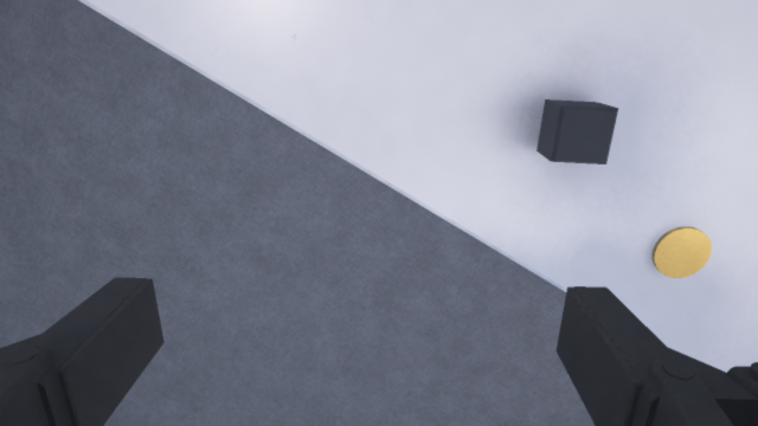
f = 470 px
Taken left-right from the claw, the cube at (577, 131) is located 73 millimeters to the right.
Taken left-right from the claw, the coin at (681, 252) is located 131 millimeters to the right.
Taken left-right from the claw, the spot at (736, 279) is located 158 millimeters to the right.
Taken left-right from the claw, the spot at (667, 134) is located 116 millimeters to the right.
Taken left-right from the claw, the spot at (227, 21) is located 53 millimeters to the left.
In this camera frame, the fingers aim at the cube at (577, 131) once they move up.
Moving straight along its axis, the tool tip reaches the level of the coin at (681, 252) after 82 millimeters.
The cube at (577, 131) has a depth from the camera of 165 millimeters.
